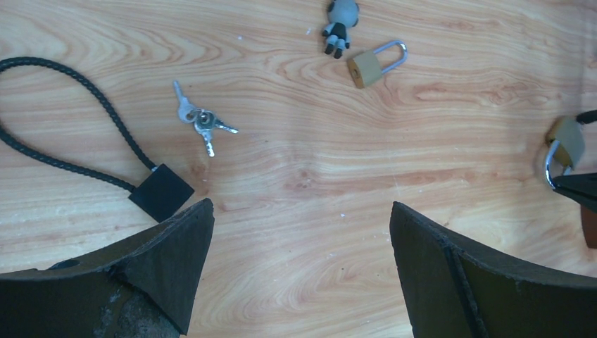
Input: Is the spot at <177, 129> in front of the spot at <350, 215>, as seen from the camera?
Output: Yep
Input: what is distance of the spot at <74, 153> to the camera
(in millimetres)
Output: 207 millimetres
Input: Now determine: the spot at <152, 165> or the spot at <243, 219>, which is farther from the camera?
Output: The spot at <243, 219>
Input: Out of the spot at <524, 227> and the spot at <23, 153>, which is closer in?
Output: The spot at <23, 153>
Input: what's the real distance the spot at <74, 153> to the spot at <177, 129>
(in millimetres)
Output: 68 millimetres
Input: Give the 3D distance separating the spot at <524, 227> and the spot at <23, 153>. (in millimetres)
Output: 557 millimetres
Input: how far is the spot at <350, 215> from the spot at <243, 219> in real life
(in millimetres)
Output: 108 millimetres
